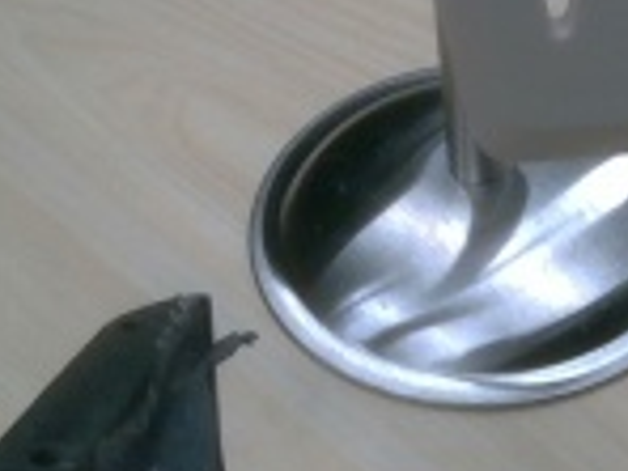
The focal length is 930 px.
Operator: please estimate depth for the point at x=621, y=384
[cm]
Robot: Its depth is about 24.0 centimeters.
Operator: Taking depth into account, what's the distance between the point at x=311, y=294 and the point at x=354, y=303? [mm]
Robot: roughly 13 millimeters
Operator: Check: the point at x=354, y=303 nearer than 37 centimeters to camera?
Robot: Yes
